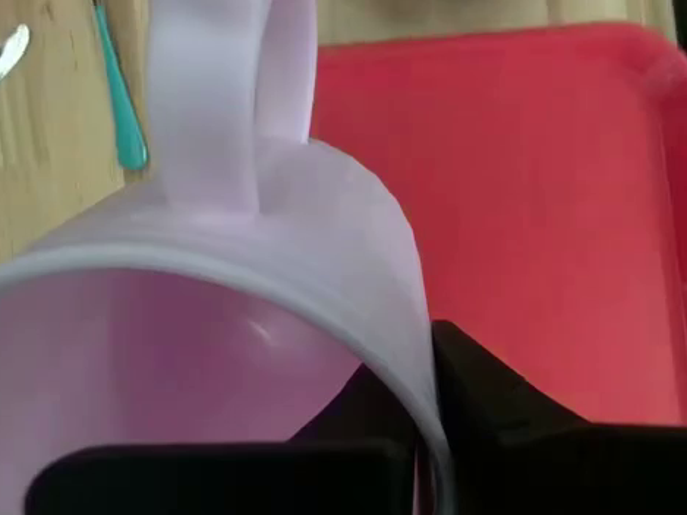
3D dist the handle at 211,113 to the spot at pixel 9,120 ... 33 cm
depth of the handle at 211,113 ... 8 cm
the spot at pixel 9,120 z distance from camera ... 33 cm
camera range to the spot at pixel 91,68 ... 33 cm
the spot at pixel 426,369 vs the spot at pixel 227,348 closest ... the spot at pixel 426,369
